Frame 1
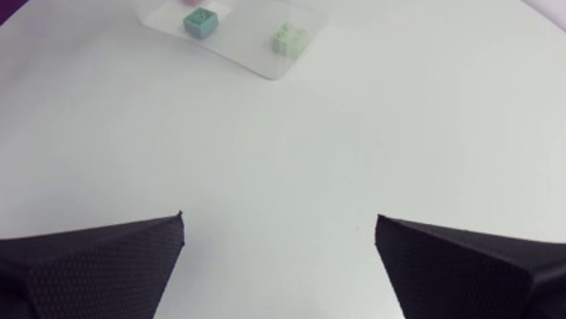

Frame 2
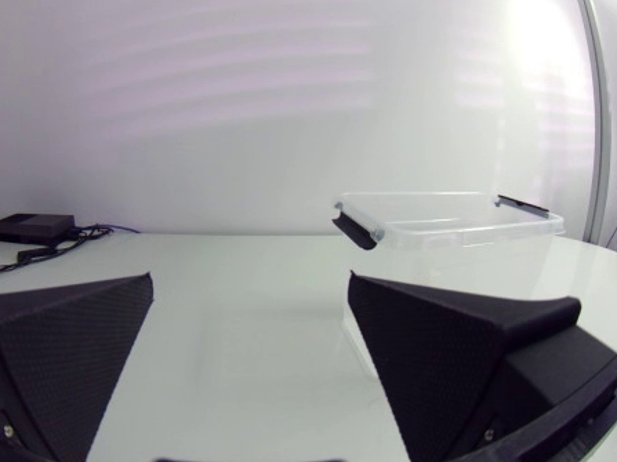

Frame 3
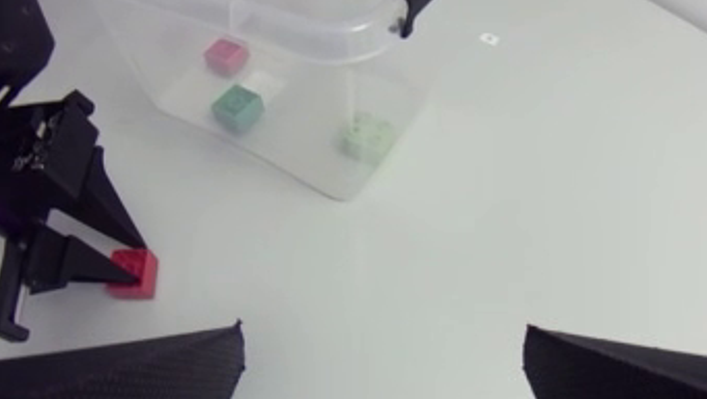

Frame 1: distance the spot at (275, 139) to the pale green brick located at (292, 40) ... 10.2cm.
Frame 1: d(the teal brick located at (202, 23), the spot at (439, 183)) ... 30.6cm.
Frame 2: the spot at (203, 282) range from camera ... 52.4cm.
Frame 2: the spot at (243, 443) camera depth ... 22.7cm.
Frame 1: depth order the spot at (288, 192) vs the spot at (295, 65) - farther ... The spot at (295, 65).
